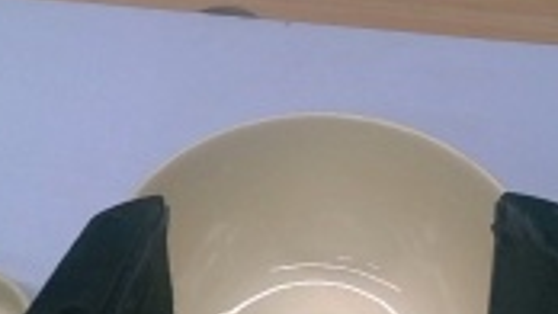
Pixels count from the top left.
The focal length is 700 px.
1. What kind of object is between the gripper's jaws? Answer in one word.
Bowl
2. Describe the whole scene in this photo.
A shiny beige bowl sits between two dark gripper fingers, with its near side cut off by the bottom of the photo. It is on a pale bluish-white surface, and a strip of light brown, wood-like surface runs along the top. Part of another light-coloured, rounded object shows in the bottom left corner.
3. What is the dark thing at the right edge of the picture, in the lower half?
It is one of the gripper's fingers.
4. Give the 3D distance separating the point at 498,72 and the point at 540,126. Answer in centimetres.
approximately 4.2 centimetres
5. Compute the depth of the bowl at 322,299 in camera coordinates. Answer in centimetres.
approximately 24.0 centimetres
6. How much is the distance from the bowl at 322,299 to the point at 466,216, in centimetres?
approximately 5.9 centimetres
